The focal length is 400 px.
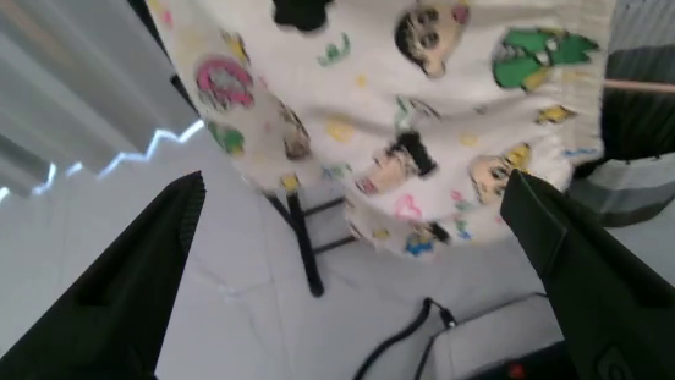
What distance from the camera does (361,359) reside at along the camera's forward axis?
1074 millimetres

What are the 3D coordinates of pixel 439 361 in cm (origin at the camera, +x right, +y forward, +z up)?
(20.9, 81.5, -35.2)

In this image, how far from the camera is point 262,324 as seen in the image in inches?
46.12

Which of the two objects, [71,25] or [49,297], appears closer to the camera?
[71,25]

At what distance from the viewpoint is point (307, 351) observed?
111.0 centimetres

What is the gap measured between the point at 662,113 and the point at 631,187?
443 millimetres

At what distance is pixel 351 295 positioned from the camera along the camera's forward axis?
1.163m

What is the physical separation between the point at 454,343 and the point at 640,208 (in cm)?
56.5

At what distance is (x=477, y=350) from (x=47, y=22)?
1.396 metres

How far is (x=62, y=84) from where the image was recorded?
1246 mm

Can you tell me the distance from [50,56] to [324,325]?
3.786 ft

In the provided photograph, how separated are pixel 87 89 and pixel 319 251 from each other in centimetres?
94.7

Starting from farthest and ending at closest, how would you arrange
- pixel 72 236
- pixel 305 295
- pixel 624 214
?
1. pixel 72 236
2. pixel 305 295
3. pixel 624 214

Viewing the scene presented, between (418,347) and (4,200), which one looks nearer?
(418,347)

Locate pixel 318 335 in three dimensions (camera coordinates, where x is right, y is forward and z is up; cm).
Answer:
(-5.3, 112.6, -41.6)

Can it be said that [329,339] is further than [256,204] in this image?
No

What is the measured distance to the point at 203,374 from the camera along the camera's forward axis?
113.3cm

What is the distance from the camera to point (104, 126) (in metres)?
1.424

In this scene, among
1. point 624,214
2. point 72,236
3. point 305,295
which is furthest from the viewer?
point 72,236

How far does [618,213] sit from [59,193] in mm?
1921

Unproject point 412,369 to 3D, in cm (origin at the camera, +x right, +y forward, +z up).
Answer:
(19.8, 104.4, -47.4)

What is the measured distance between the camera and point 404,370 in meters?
1.045

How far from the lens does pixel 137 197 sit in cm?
149.5
